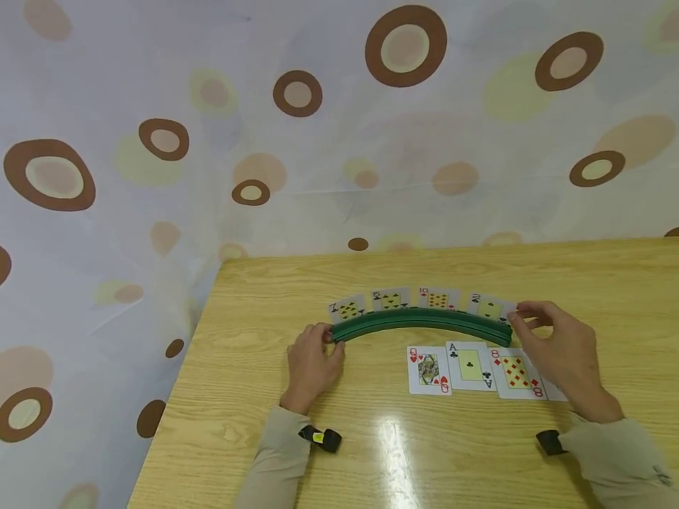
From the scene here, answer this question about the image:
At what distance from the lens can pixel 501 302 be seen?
1.774 ft

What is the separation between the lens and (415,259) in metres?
0.745

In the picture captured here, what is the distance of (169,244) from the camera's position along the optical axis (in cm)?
63.2

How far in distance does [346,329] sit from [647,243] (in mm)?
584

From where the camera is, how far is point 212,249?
0.729 metres

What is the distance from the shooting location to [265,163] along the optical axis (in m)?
0.611

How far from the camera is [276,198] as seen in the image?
26.81 inches

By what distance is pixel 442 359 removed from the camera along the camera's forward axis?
1.920 feet

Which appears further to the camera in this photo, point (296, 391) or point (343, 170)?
point (343, 170)

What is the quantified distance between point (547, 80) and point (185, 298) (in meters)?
0.712

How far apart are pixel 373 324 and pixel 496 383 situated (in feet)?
0.679

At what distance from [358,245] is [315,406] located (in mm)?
364

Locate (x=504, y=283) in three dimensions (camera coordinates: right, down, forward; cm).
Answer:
(30.6, 5.9, 67.4)

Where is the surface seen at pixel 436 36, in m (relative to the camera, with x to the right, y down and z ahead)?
(0.120, -0.301, 0.447)

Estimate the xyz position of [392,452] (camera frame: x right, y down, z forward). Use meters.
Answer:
(0.074, 0.312, 0.503)

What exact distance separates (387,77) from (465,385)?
0.512m

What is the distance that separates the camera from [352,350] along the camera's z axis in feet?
2.054

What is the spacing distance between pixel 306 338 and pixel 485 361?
0.289m

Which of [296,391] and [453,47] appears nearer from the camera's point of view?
[453,47]

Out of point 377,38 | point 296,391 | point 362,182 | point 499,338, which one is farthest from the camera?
point 362,182

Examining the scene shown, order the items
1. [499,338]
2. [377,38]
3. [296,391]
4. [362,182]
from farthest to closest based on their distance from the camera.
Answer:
[362,182] → [499,338] → [296,391] → [377,38]

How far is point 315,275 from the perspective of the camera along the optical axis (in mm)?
752

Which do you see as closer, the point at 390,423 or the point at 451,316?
the point at 390,423
